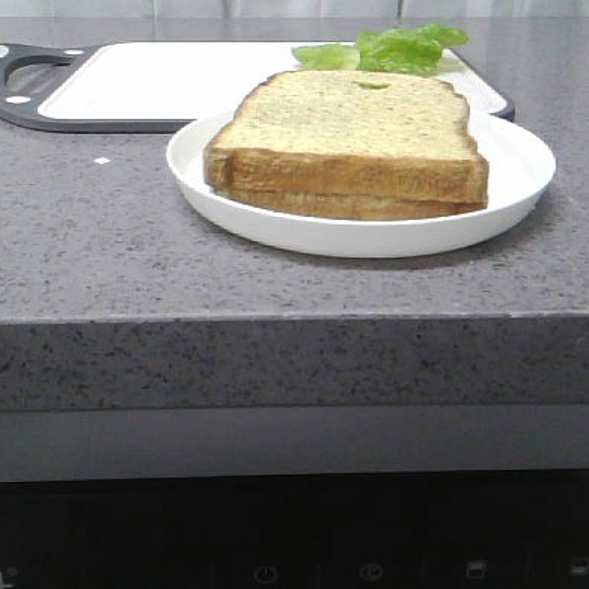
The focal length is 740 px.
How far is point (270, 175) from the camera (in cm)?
30.4
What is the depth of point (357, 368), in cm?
27.0
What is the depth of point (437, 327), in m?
0.264
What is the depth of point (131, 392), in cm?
27.2
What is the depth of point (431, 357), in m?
0.269
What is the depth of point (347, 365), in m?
0.270
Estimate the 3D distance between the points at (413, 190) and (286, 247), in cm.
5.5
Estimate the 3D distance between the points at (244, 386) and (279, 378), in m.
0.013
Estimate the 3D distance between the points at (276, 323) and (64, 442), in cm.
11.1
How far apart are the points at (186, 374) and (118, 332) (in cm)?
2.9
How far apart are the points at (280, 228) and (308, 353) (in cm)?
5.1
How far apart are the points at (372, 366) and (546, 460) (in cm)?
10.4
